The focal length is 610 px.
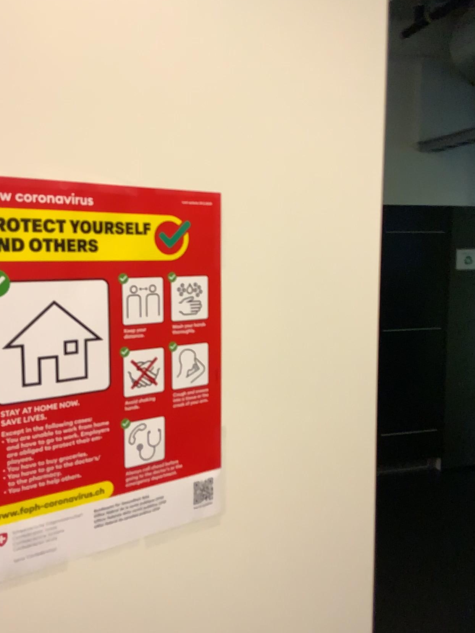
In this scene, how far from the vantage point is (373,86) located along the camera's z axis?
2.89ft

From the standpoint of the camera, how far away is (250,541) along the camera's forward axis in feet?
2.76

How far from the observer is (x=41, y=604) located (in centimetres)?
67

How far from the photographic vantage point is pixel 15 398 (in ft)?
2.08

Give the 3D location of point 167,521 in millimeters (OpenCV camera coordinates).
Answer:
(-87, 256, 759)

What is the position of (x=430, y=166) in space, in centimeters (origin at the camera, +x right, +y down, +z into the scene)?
(152, -118, 474)

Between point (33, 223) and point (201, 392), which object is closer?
point (33, 223)

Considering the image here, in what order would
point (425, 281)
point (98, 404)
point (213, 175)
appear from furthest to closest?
1. point (425, 281)
2. point (213, 175)
3. point (98, 404)

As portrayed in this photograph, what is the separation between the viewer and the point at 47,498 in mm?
661

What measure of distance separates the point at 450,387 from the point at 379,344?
0.66 meters

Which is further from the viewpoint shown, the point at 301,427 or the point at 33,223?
the point at 301,427

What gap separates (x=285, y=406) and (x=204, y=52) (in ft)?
1.56

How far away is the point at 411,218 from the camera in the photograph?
410 centimetres

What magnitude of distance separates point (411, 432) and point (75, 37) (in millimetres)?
4030

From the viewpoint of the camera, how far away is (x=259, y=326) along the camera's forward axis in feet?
2.67

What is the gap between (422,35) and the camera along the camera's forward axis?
12.5ft

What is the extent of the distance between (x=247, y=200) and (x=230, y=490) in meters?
0.38

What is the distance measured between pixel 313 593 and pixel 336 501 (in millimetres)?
142

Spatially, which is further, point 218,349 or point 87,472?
point 218,349

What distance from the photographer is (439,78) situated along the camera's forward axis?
4.69 meters

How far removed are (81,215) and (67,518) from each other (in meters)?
0.34

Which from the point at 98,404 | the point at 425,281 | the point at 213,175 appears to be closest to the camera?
the point at 98,404

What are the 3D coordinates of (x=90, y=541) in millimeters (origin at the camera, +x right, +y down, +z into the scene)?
(-169, 259, 700)
